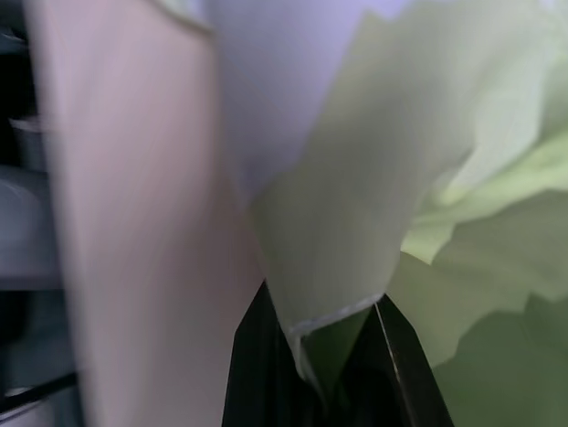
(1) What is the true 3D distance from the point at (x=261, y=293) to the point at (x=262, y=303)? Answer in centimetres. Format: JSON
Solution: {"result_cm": 0.4}
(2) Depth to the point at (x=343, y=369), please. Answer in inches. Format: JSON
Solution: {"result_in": 2.6}
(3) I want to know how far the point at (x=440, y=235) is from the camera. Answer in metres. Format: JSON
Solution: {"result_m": 0.094}
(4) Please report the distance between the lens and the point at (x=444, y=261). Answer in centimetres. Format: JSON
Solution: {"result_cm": 9.4}
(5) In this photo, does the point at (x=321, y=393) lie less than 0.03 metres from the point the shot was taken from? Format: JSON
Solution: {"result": false}
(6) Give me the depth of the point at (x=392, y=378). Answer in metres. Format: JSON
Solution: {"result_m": 0.061}
